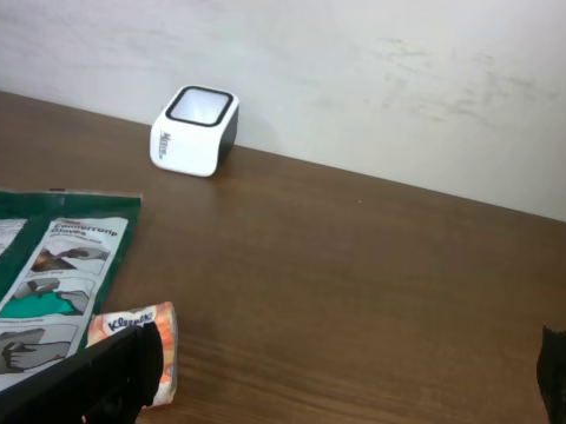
Question: Tell me how far the end effector's fingertips are from the teal packet.
Answer: 35.2 cm

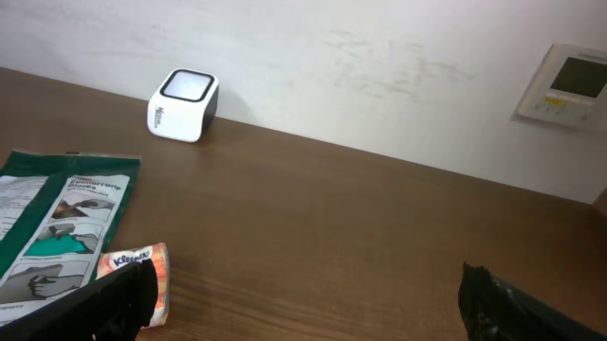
Question: Tell me how far the end effector's fingertips are from the teal packet.
Answer: 35.4 cm

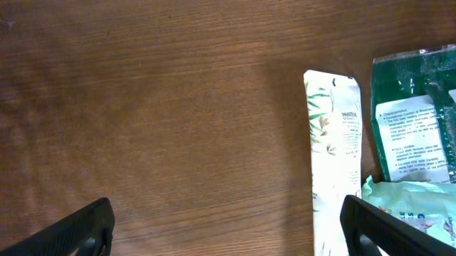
Question: Tell me how far the end effector's fingertips are from the teal packet located at [420, 202].
Answer: 20.0 cm

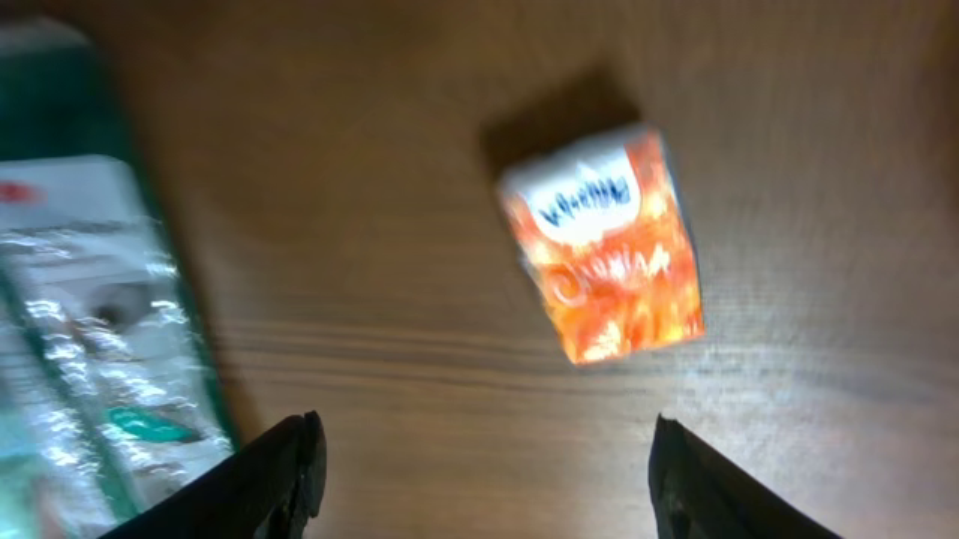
Question: Tell me how far the end effector's fingertips are from the teal packet located at [98, 300].
Answer: 19.3 cm

